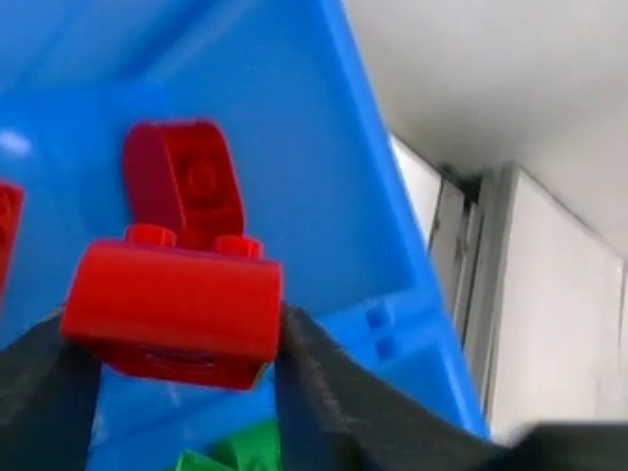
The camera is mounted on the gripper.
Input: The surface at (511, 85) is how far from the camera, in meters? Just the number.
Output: 0.475
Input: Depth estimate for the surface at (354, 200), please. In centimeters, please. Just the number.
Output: 28.1
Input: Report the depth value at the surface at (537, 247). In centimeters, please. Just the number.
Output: 52.2
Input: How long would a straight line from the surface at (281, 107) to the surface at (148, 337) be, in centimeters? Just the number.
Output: 19.8
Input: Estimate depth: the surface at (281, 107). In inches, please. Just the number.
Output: 11.8
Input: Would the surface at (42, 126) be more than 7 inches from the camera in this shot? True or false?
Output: True.
